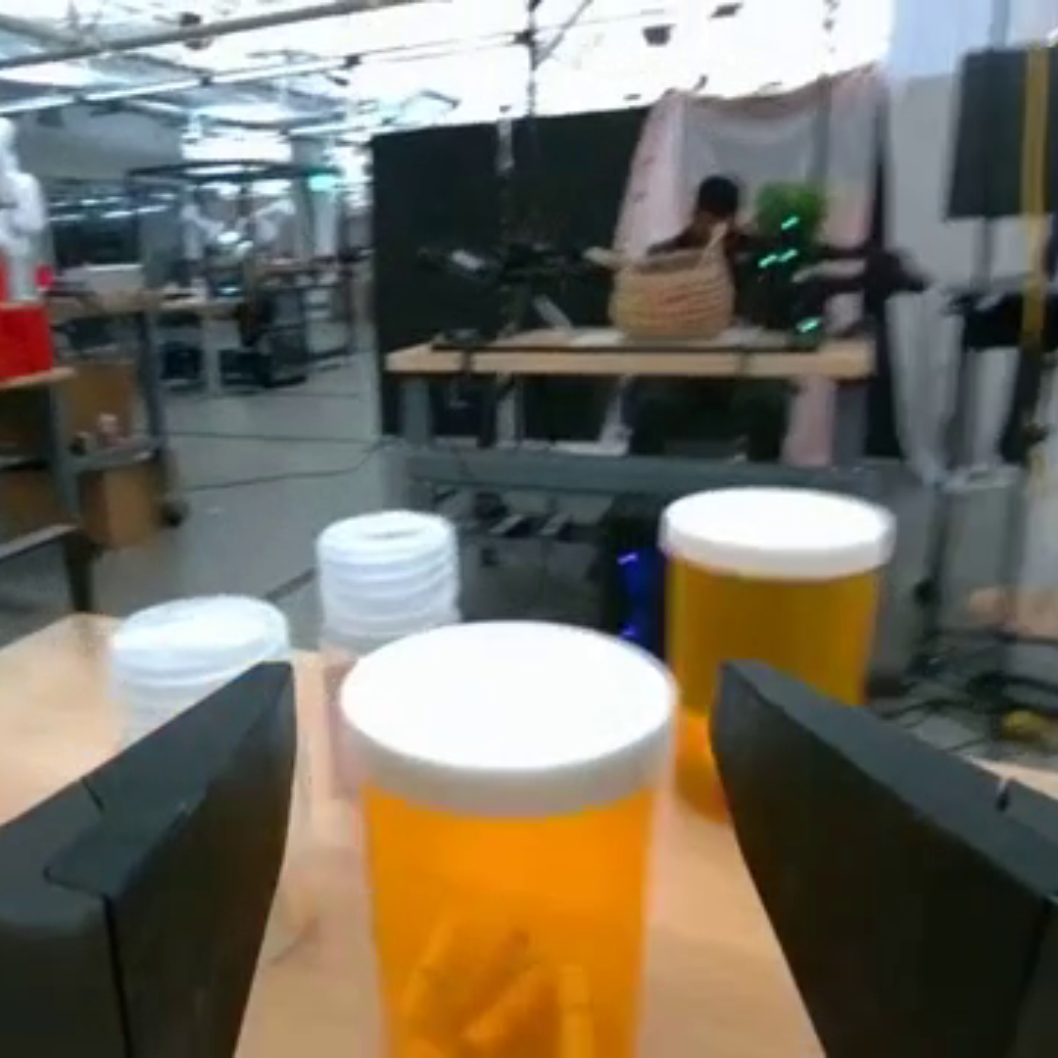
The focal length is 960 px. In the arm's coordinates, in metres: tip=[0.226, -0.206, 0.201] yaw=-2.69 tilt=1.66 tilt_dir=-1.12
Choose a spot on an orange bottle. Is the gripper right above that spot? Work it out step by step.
Orange bottle: at (512, 824)
Spot straight below the gripper: (505, 790)
Gap right in the picture ≈ 0.000 m
Gap up in the picture ≈ 0.001 m
Picture right, in the arm's axes = (cos(yaw), sin(yaw)) = (cos(-2.69), sin(-2.69)) = (-0.900, -0.436)
Picture up, in the arm's axes = (-sin(yaw), cos(yaw)) = (0.436, -0.900)
Move = gap right × picture right + gap up × picture up = 0.000 × (-0.900, -0.436) + 0.001 × (0.436, -0.900) = (0.000, -0.001) m
New position = tip + move = (0.226, -0.206) + (0.000, -0.001) = (0.226, -0.207) m
Length of the move = √(0.000² + (-0.001)²) = 0.001 m
Lined up (within 0.02 m)? 0.001 < 0.02, so yes
